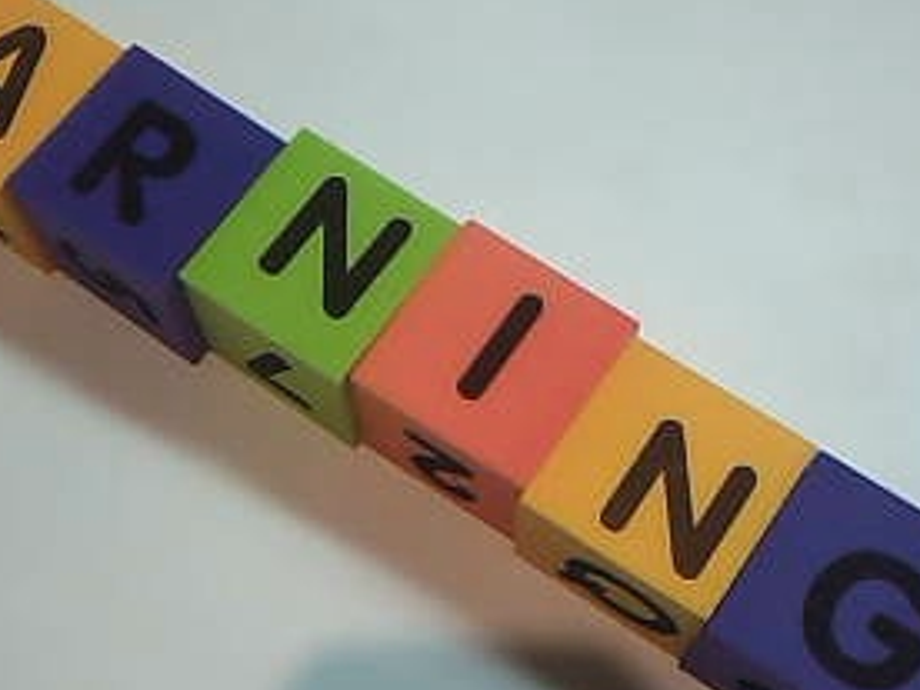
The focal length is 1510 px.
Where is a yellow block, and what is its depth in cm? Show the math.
Position in the image: (671, 478)
Endpoints: (590, 595), (722, 391)
Size in the image = sqrt((722 - 590)^2 + (595 - 391)^2) = 243 px
Real size ≈ 5.9 cm
Distance from the camera = focal length * real size / size in the image = 1510 * 5.9 / 243 = 36.7 cm
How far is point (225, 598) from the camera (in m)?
0.392
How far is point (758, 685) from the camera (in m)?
0.349
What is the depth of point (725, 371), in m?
0.411
